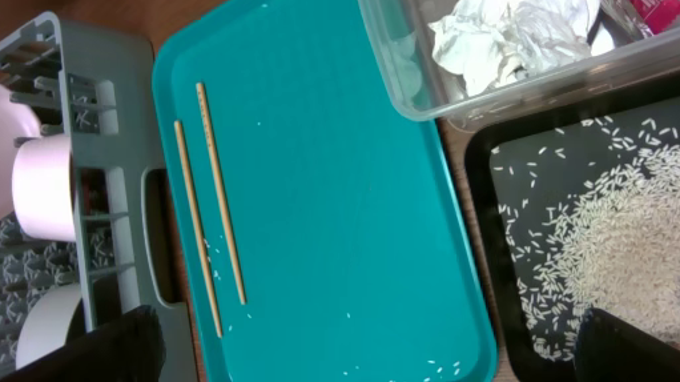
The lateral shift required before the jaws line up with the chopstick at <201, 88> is 0.183 metres to the left.
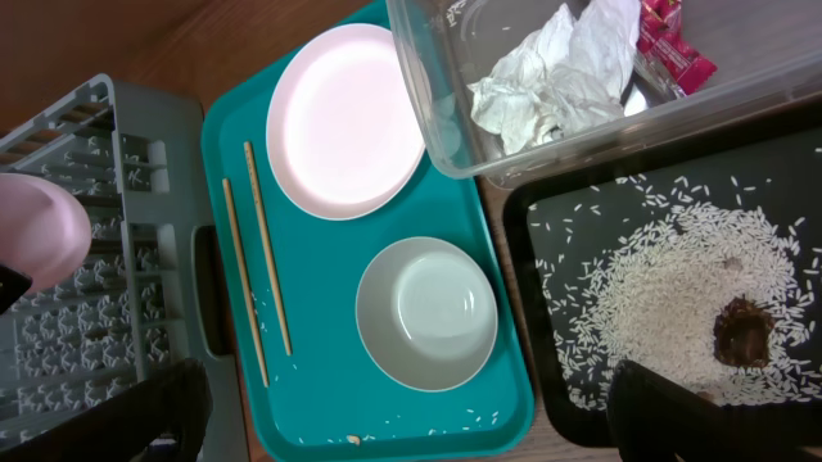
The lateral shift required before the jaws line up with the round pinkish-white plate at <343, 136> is 0.065 metres to the left.
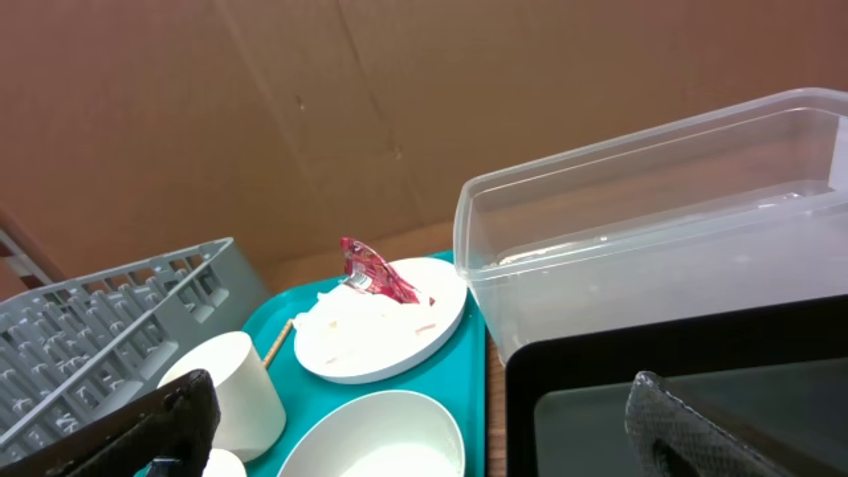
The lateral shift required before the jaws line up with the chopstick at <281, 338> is 0.160 metres to the left.
